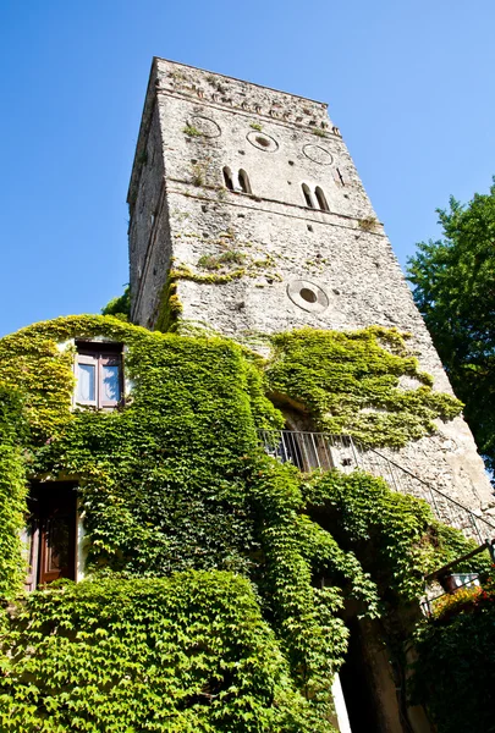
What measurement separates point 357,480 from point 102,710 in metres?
5.64

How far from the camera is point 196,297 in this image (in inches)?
567

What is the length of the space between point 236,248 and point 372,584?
379 inches

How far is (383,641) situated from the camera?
32.6ft

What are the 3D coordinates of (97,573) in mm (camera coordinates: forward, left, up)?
(7930, 2045, -2818)

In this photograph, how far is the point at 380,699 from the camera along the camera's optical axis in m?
10.5

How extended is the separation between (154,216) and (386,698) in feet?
47.4

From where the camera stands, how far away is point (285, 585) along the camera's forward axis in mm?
8391

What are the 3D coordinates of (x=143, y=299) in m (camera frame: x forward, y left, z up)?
(18.55, 3.31, 2.12)

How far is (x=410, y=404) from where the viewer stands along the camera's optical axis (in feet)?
44.8

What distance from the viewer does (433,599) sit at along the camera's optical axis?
9.52 meters

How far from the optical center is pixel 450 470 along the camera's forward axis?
12859 millimetres

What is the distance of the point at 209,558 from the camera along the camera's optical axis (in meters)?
8.51

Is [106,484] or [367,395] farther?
[367,395]

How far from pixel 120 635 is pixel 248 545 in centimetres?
241

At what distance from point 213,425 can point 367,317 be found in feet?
24.0

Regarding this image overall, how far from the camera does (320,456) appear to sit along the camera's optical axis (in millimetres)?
12164

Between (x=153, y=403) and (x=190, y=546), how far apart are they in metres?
2.64

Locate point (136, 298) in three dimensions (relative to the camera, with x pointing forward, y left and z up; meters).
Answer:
(20.22, 3.86, 2.35)

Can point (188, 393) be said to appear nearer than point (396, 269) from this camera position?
Yes

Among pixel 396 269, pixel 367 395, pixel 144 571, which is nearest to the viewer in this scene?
pixel 144 571

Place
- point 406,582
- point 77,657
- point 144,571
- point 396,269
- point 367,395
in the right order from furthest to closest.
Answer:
point 396,269
point 367,395
point 406,582
point 144,571
point 77,657

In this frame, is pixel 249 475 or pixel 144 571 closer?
pixel 144 571
